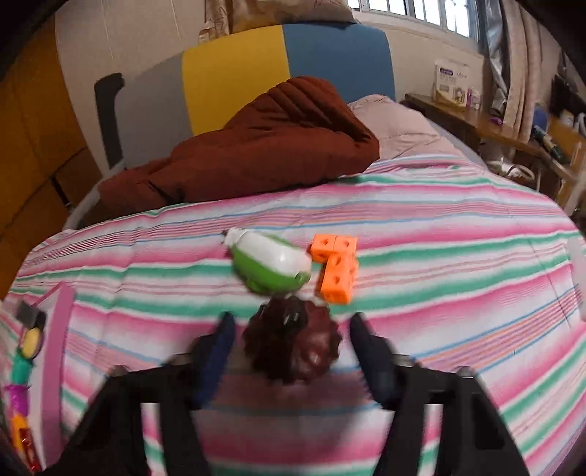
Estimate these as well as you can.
**Could you estimate how far the spot at (140, 326) is from the camera?**
17.7 centimetres

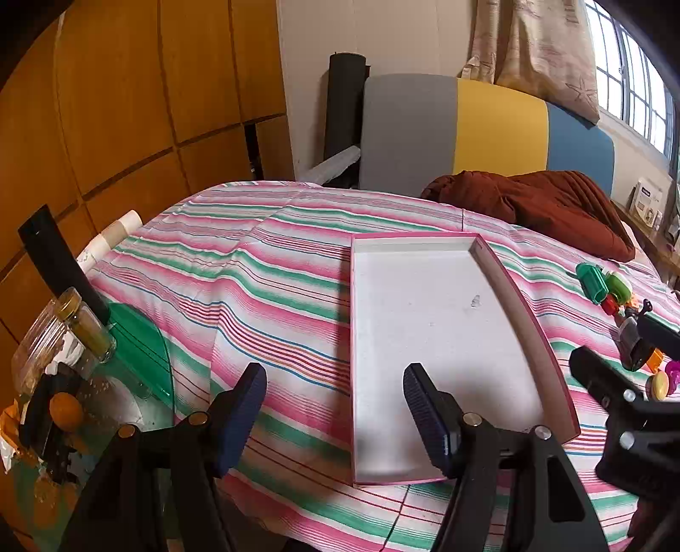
**Could you estimate how far the spot at (165, 156) is from the camera?**
63.4 centimetres

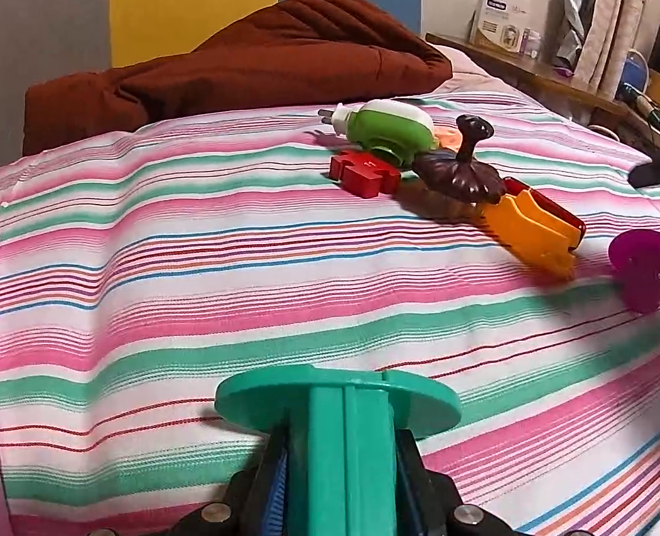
**Could you estimate how far the spot at (422, 218) is from the camera?**
23.9 centimetres

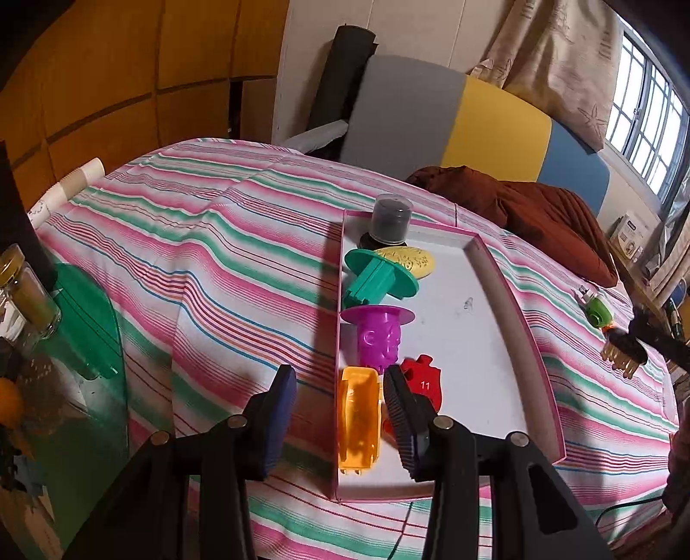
**Could you estimate how far the spot at (187, 334) is from the camera?**
18.7 centimetres

